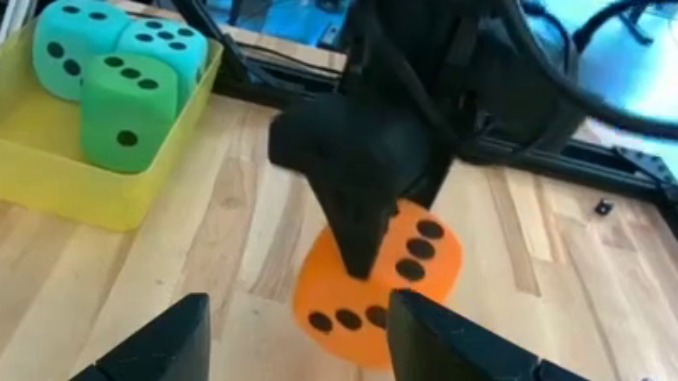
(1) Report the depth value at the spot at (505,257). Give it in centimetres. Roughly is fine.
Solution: 54
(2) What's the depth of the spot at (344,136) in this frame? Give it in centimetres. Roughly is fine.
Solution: 22
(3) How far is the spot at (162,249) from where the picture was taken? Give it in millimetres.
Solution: 426
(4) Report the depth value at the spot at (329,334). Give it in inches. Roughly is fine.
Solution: 13
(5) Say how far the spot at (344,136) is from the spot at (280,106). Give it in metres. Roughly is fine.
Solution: 0.43
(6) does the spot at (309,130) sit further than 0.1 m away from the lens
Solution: Yep
